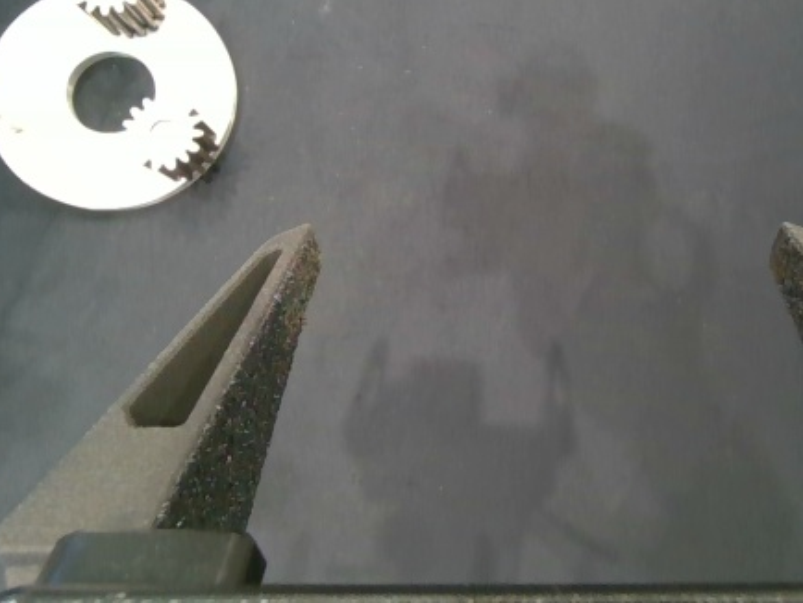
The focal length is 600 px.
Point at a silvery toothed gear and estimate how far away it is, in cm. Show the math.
Pixel: (108, 17)
Opposite edges: (28, 182), (195, 9)
Apparent span = √((195 - 28)² + (182 - 9)²) = 240 px
Actual span ≈ 13.8 cm
Distance from the camera = focal length · actual span / apparent span = 600 · 13.8 / 240 = 34.5 cm
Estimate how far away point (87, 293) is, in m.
0.338
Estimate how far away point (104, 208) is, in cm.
34.1
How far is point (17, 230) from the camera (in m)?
0.339
